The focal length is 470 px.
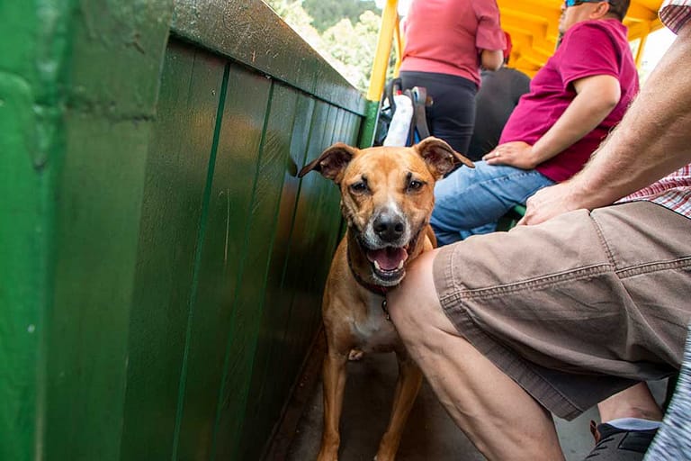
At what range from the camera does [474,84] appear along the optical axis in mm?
3148

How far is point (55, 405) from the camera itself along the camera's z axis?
1.16 feet

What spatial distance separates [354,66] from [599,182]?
5.88ft

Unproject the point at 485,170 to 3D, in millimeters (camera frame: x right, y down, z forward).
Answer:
(737, -315, 2461)

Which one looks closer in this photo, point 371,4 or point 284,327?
point 284,327

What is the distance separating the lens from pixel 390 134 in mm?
2838

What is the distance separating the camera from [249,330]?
1248 mm

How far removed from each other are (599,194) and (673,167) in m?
0.20

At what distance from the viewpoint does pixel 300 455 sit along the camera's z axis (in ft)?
6.27

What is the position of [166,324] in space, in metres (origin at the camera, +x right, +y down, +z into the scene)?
(-0.27, 0.14, 0.72)

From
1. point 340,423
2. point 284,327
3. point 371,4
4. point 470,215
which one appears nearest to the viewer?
point 284,327

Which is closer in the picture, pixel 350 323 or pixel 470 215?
pixel 350 323

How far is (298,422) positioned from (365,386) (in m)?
0.46

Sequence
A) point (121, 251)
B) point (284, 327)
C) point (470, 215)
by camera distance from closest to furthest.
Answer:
point (121, 251), point (284, 327), point (470, 215)

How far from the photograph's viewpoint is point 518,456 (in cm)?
107

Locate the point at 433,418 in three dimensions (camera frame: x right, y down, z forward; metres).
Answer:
(0.42, 0.90, 2.24)

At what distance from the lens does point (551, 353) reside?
102 centimetres

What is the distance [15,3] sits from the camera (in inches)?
10.4

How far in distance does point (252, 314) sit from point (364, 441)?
1104 millimetres

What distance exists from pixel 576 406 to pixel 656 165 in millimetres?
577

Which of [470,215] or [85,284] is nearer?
[85,284]

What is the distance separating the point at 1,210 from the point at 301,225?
1.43 meters

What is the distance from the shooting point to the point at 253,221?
106 centimetres
